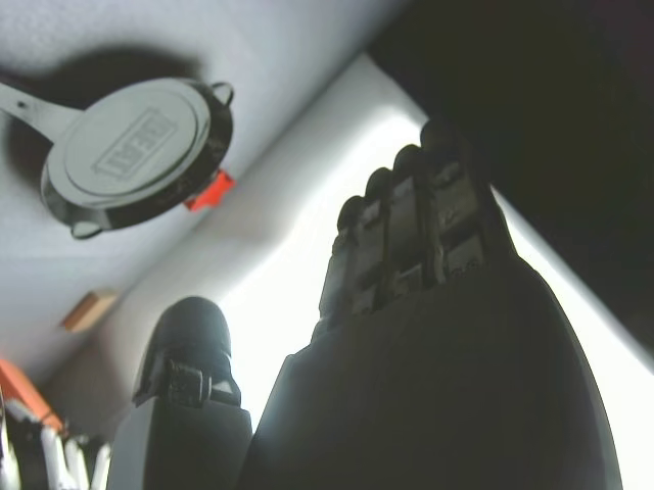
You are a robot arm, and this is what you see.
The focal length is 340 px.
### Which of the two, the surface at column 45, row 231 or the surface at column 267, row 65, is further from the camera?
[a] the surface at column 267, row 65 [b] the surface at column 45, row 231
a

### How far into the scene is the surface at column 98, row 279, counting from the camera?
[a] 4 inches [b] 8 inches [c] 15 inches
c

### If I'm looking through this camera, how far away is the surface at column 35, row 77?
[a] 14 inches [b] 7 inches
b

